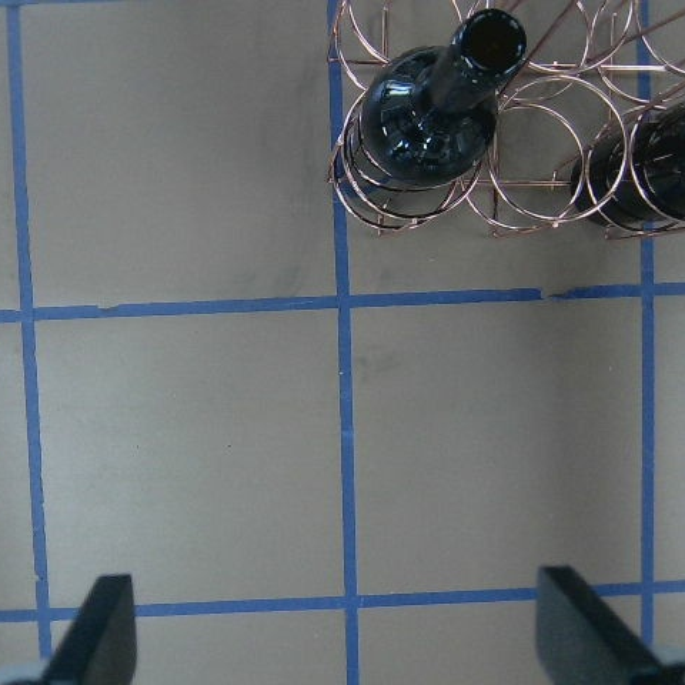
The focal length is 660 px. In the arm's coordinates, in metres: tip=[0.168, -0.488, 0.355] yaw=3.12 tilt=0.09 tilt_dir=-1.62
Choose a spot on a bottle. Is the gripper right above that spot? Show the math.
Bottle: pixel (425, 127)
Going straight down, the gripper lands at: (298, 415)
Gap right in the picture ≈ 0.061 m
Gap up in the picture ≈ 0.163 m
Picture right, in the arm's axes = (cos(yaw), sin(yaw)) = (cos(3.12), sin(3.12)) = (-1.000, 0.022)
Picture up, in the arm's axes = (-sin(yaw), cos(yaw)) = (-0.022, -1.000)
Move = gap right × picture right + gap up × picture up = 0.061 × (-1.000, 0.022) + 0.163 × (-0.022, -1.000) = (-0.065, -0.162) m
Goal = tip + move = (0.168, -0.488) + (-0.065, -0.162) = (0.103, -0.650) m
Length of the move = √((-0.065)² + (-0.162)²) = 0.175 m
Lined up (within 0.02 m)? 0.175 ≥ 0.02, so no
